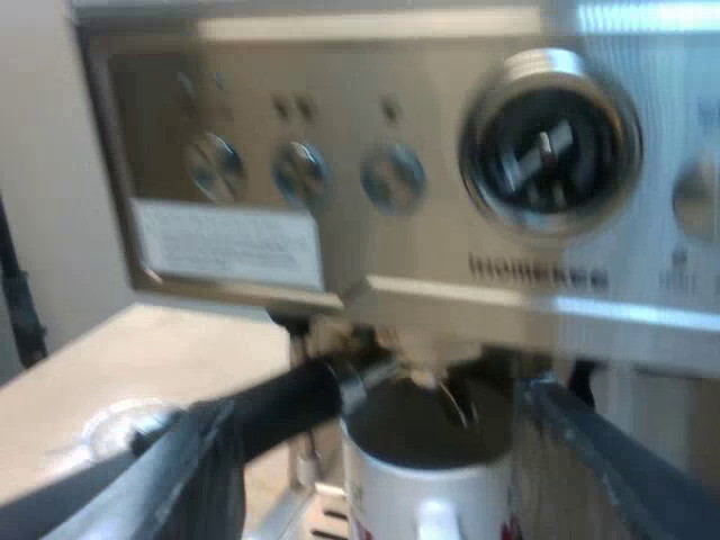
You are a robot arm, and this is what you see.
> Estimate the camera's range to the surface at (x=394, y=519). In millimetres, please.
about 285 mm
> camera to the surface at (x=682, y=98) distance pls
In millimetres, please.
about 170 mm
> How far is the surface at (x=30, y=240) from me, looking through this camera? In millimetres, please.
about 1162 mm
